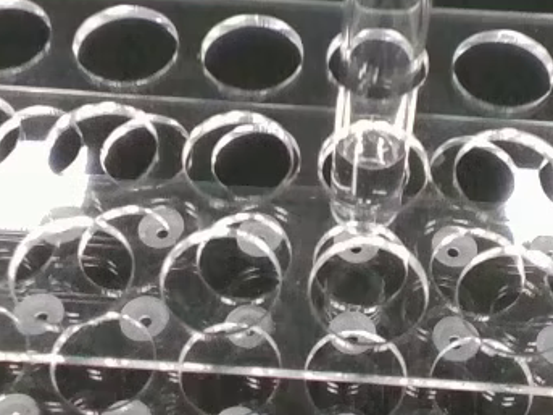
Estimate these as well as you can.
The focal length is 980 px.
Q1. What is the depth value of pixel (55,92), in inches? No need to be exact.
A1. 7 in.

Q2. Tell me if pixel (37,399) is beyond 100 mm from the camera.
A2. Yes.

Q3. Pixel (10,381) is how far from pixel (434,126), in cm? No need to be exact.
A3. 11 cm.

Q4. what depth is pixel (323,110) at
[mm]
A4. 184 mm.

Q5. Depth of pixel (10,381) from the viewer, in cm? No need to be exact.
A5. 22 cm.

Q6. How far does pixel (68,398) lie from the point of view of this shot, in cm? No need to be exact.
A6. 22 cm.

